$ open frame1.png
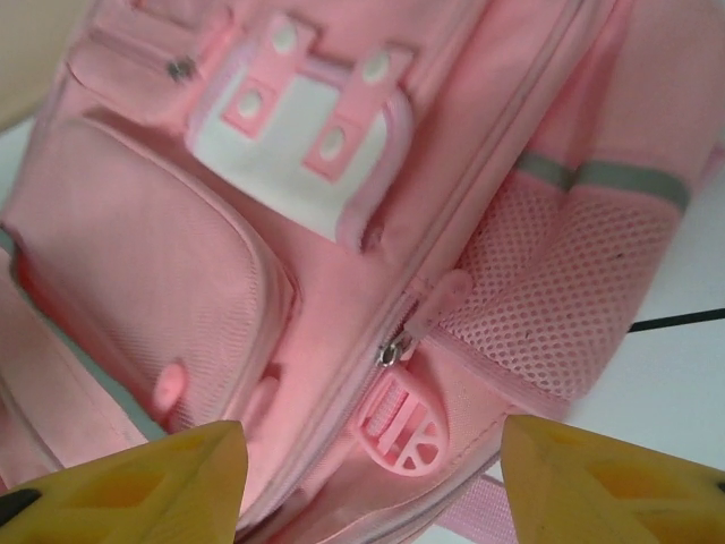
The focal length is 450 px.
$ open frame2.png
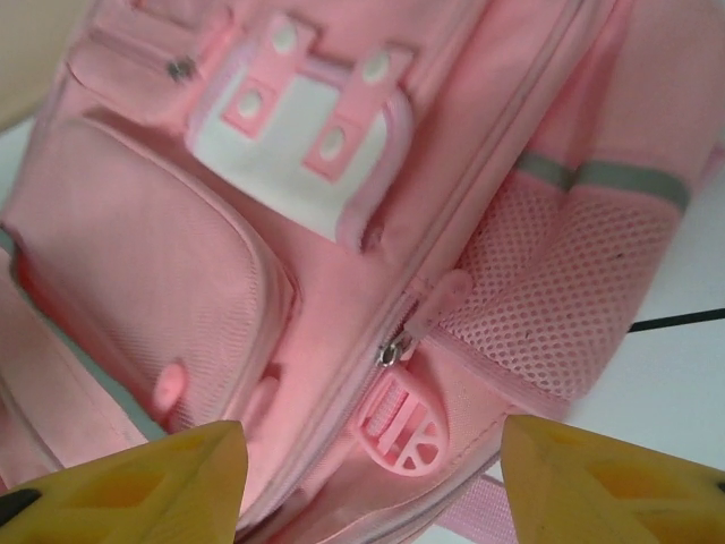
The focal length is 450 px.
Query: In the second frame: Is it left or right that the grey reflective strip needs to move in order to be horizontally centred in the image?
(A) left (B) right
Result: A
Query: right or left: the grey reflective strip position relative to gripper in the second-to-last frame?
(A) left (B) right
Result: B
